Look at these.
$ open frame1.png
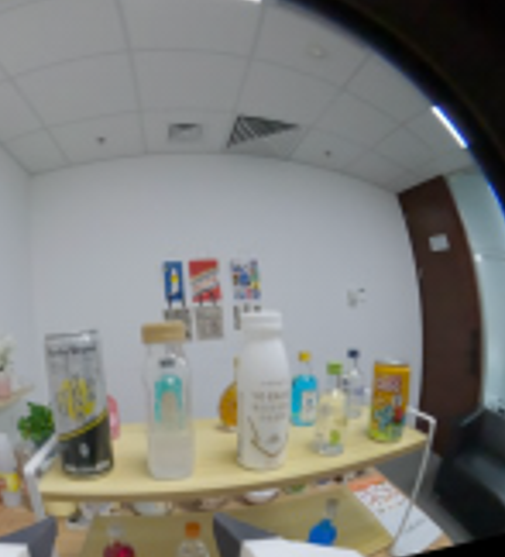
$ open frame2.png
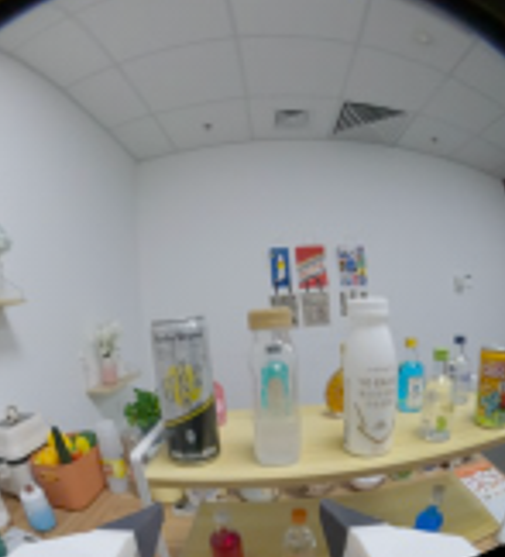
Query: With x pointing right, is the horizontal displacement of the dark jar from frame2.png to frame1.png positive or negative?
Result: negative
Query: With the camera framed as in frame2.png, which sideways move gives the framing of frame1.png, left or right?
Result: right
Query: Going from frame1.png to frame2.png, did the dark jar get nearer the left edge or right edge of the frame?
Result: right edge
